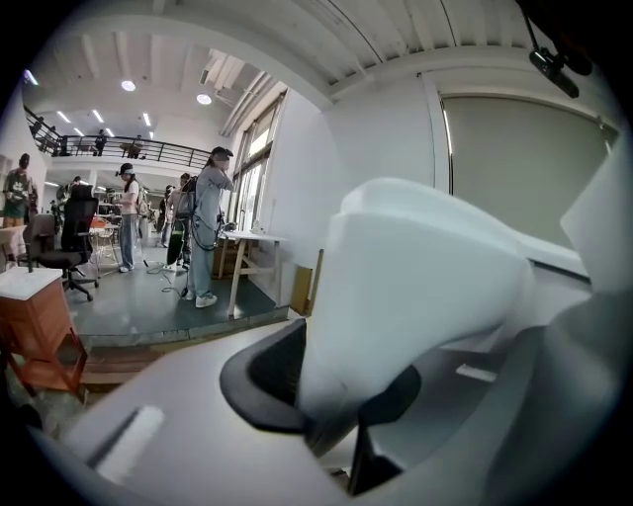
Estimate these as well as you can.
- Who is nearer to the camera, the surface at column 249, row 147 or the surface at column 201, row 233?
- The surface at column 201, row 233
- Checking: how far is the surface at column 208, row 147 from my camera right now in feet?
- Approx. 14.1 ft
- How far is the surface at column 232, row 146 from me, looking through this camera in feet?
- Approx. 14.7 ft
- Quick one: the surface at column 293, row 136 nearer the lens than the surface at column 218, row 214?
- Nope
